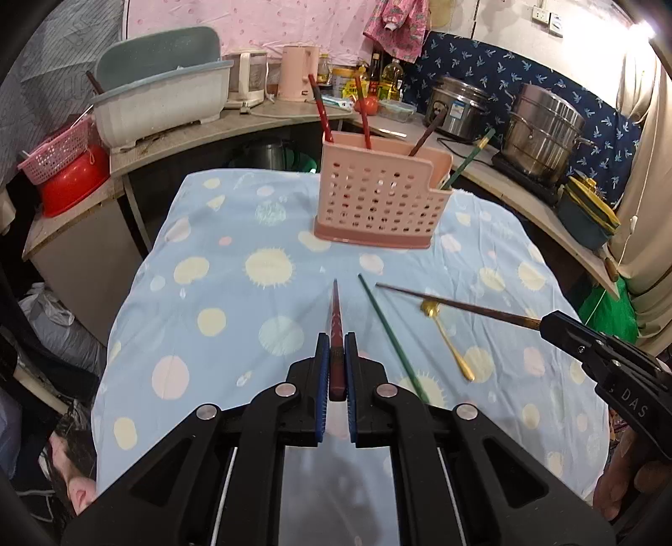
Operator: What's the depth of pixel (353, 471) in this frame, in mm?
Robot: 179 mm.
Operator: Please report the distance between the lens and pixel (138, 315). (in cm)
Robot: 24.3 cm.
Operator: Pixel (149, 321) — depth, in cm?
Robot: 24.1 cm.
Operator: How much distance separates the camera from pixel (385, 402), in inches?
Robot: 2.6 in.
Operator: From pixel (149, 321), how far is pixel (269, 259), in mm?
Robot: 176 mm.
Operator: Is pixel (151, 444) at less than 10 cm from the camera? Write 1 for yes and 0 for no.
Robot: 0
